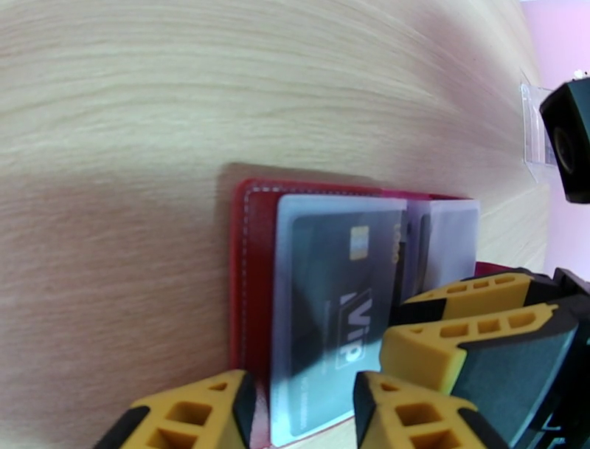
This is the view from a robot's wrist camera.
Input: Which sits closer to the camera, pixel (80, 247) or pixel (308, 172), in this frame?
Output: pixel (80, 247)
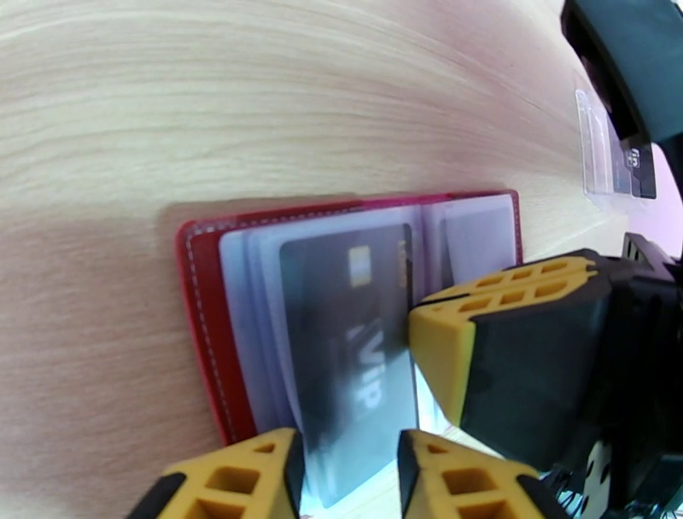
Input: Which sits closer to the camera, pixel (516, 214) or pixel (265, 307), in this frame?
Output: pixel (265, 307)
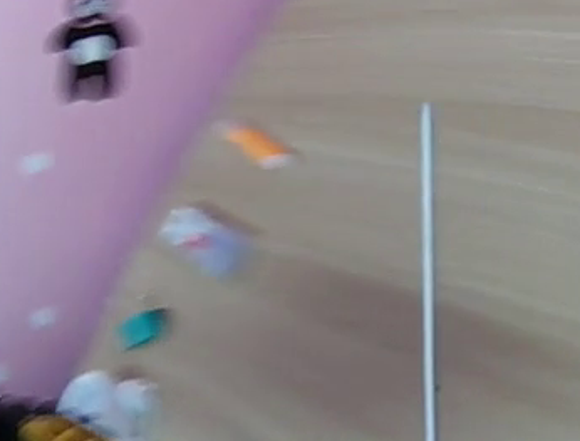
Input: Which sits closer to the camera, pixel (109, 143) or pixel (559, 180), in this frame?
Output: pixel (559, 180)
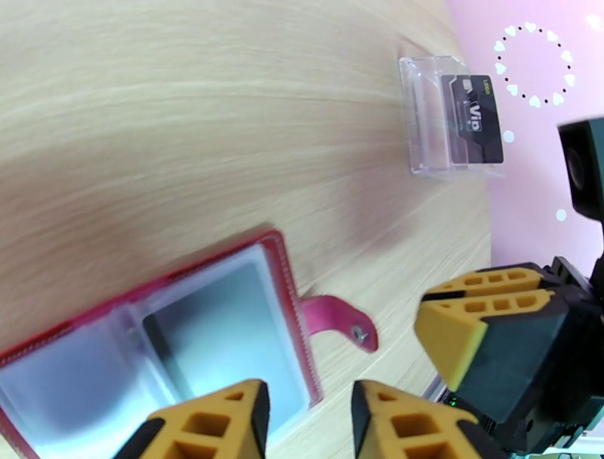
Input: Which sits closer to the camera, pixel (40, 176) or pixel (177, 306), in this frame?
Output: pixel (40, 176)
